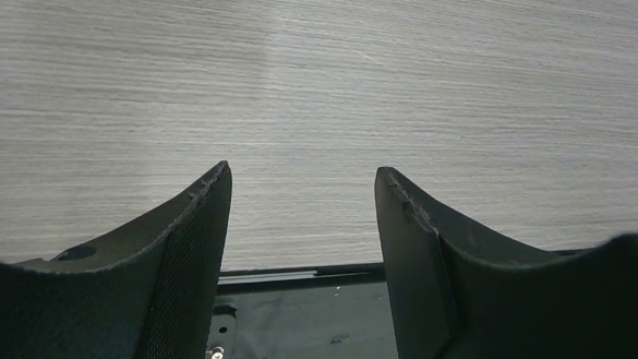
Is the fingertip distance to the small screw shorter than 500 millimetres? Yes or no?
Yes.
